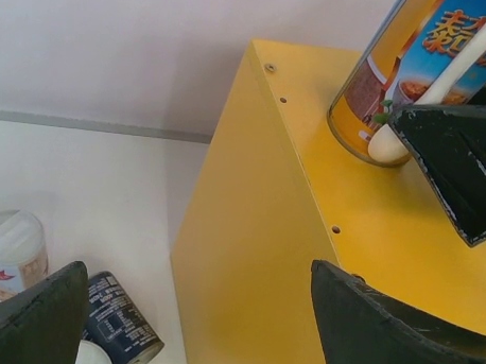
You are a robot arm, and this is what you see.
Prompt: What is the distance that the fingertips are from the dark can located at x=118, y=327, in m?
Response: That's about 0.323 m.

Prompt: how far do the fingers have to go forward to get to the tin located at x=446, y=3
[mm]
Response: I'd say 115 mm.

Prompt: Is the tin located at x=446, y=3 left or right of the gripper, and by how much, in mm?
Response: Close to 114 mm right.

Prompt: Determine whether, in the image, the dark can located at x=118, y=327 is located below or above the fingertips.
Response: The dark can located at x=118, y=327 appears below the fingertips in the image.

